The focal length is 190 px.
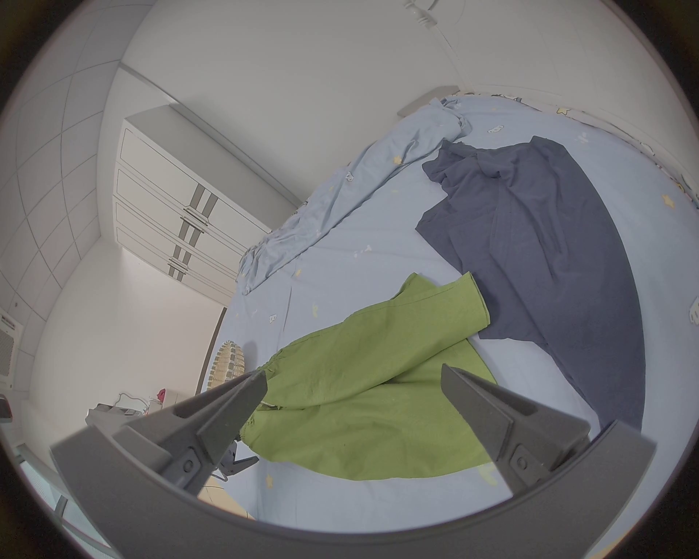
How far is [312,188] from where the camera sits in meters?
1.601

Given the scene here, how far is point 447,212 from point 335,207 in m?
0.435

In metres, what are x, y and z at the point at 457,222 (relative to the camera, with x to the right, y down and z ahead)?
(0.199, -0.104, 0.306)

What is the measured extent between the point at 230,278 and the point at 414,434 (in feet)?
6.774

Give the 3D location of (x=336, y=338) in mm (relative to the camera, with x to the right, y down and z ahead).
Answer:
(-22, 106, 333)

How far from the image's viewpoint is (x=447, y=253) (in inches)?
11.93

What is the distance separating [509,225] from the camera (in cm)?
23.3

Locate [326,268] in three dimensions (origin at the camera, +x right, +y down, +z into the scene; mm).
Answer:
(-67, -33, 556)

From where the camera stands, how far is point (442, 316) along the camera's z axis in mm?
233

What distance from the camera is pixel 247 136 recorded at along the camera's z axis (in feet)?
3.909

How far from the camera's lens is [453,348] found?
21.7cm

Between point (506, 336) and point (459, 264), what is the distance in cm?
13.5

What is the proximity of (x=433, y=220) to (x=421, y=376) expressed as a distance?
0.956 feet

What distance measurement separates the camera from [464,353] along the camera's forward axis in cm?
20.4

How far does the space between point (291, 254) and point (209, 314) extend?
2.503m

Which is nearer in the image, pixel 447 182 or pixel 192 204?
pixel 447 182

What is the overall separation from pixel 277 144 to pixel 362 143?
69.5cm

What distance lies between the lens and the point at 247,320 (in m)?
0.811

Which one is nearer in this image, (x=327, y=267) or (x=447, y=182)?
(x=447, y=182)

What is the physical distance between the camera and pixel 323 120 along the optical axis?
3.810 feet

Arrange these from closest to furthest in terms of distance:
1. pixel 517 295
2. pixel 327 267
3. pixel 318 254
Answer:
pixel 517 295
pixel 327 267
pixel 318 254

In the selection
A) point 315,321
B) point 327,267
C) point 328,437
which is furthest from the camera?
point 327,267

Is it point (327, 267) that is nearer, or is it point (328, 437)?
point (328, 437)
